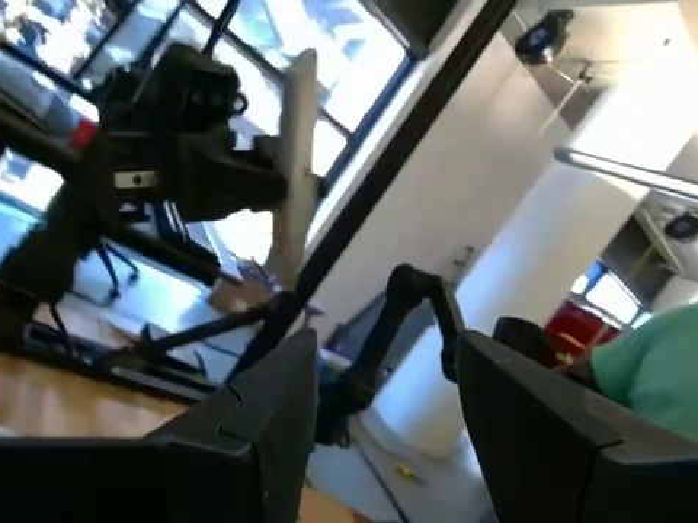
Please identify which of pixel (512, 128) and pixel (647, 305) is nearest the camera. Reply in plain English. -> Pixel (512, 128) is nearer.
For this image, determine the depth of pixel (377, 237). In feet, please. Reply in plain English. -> Roughly 12.2 ft.
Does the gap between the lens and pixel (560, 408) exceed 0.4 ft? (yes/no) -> no
